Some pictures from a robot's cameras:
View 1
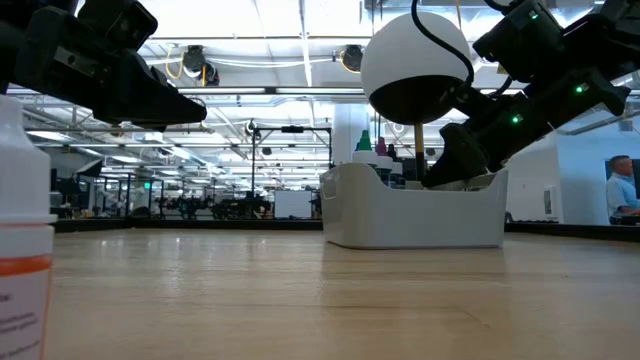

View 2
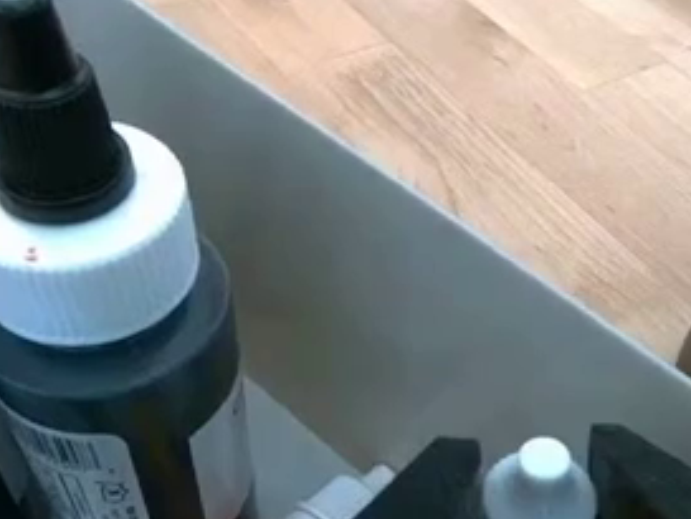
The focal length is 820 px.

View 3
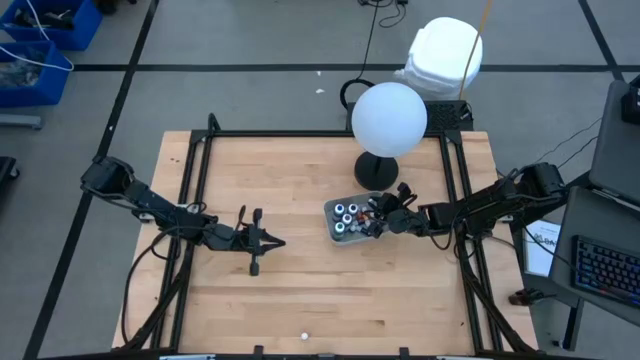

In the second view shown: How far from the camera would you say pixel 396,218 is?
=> 141 millimetres.
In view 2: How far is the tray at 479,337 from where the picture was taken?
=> 140 millimetres.
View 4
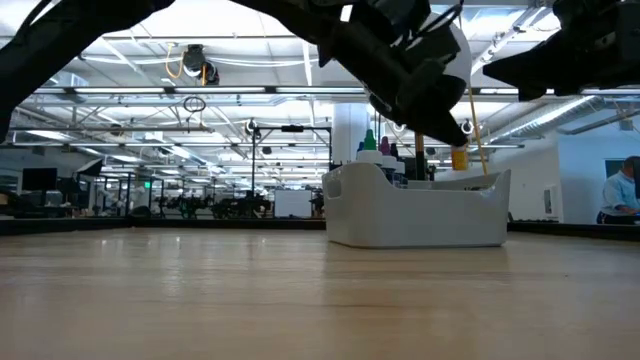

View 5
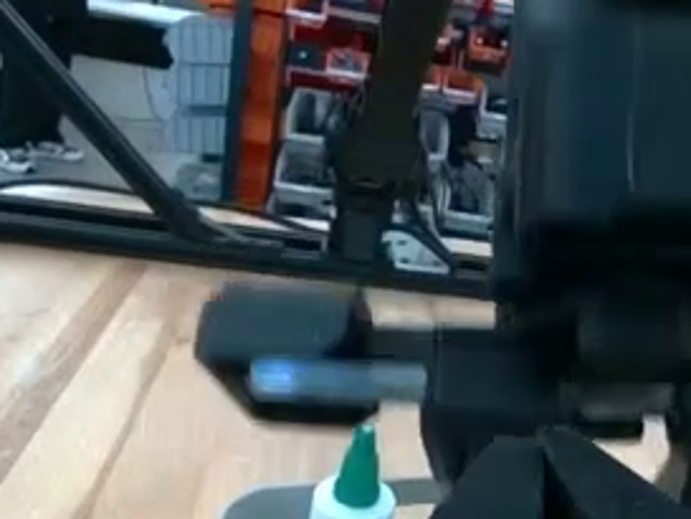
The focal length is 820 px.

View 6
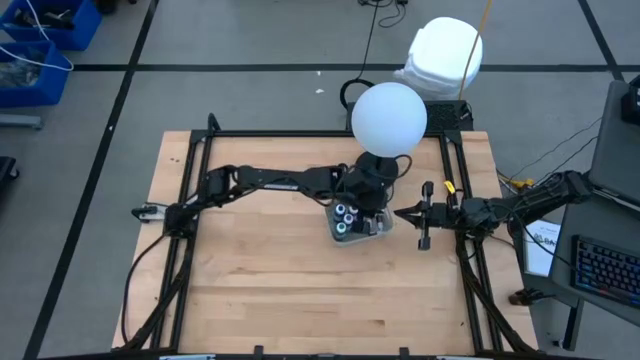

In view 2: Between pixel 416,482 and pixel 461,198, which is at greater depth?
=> Pixel 461,198.
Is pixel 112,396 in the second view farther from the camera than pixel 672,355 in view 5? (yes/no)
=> No.
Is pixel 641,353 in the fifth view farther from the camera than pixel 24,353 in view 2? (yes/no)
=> Yes.
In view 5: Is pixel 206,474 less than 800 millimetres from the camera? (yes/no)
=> Yes.
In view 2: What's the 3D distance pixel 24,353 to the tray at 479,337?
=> 70 millimetres.
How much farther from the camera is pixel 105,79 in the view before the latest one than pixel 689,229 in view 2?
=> 3753 millimetres.
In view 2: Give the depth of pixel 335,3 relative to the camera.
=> 336 millimetres.
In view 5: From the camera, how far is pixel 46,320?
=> 598 millimetres.
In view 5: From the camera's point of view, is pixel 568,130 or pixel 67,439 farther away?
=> Pixel 67,439.
